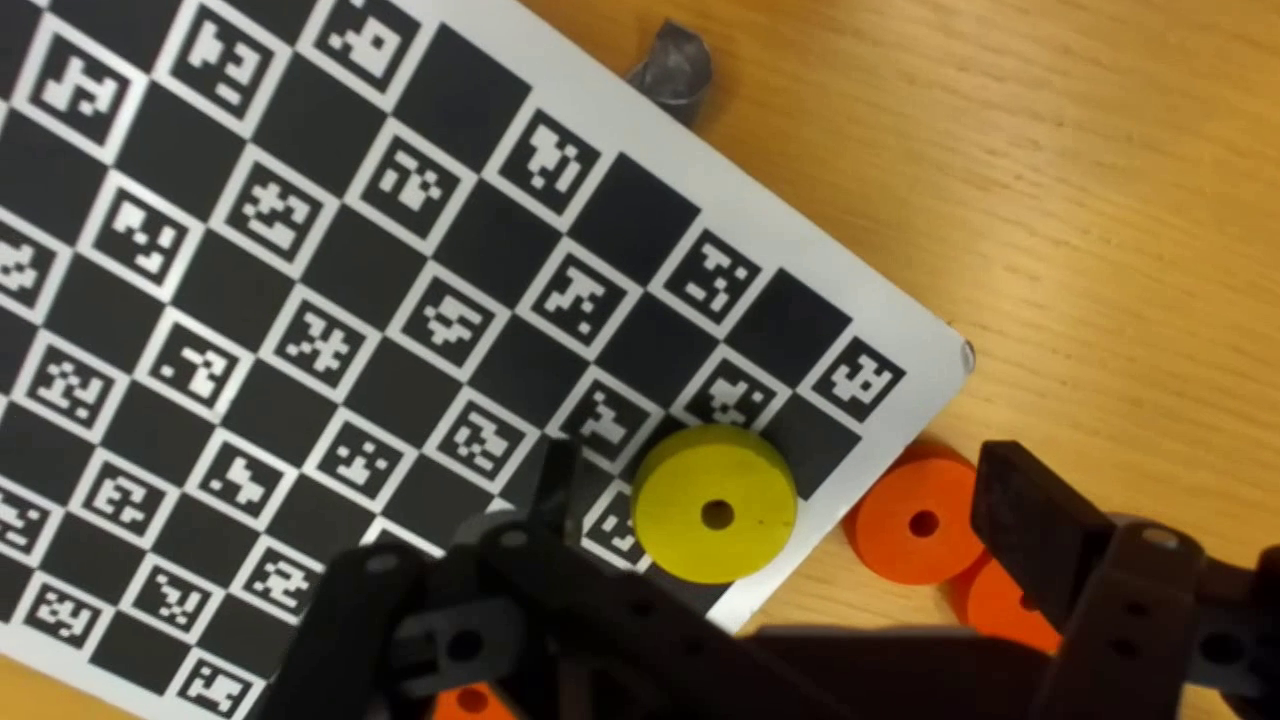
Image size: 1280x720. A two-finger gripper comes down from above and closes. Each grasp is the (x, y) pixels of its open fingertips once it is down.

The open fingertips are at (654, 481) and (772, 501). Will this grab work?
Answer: No

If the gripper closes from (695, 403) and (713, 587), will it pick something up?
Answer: Yes

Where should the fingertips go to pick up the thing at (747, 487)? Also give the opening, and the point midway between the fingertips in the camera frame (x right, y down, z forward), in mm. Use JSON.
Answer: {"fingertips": [[587, 519], [841, 477]], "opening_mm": 59, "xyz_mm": [16, 31, 168]}

